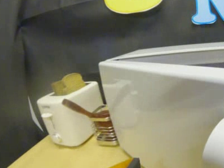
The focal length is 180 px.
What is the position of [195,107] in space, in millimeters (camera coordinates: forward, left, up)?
(151, -77, -25)

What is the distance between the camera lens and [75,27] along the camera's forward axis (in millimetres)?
845

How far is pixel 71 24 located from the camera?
0.847 meters

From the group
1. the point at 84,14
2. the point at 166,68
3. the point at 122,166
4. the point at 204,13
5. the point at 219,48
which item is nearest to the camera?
the point at 122,166

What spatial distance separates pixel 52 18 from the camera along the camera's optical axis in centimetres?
86.2

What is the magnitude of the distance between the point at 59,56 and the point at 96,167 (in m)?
0.648

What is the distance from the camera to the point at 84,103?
0.588 m

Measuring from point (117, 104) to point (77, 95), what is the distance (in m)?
0.243

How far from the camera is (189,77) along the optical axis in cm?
14.9

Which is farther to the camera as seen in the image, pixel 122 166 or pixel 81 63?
pixel 81 63

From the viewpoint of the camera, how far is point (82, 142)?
55.7 centimetres

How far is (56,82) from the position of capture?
602 mm

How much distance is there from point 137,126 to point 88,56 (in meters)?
0.627

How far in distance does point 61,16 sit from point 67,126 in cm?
63.7

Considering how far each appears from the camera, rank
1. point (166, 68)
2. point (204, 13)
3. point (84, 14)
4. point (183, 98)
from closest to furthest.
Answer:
point (183, 98), point (166, 68), point (204, 13), point (84, 14)

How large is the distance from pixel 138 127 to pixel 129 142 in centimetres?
10.1

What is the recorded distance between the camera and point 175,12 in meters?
0.721

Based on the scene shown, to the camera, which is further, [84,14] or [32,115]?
[32,115]

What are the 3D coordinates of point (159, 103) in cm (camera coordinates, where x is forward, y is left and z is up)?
(20.8, -5.7, -2.7)

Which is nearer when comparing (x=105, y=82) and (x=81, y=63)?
(x=105, y=82)

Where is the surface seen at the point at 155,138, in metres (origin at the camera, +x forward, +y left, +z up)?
(0.247, -0.060, -0.092)

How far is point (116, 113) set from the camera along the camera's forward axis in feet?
1.276

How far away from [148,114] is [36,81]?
84.7cm
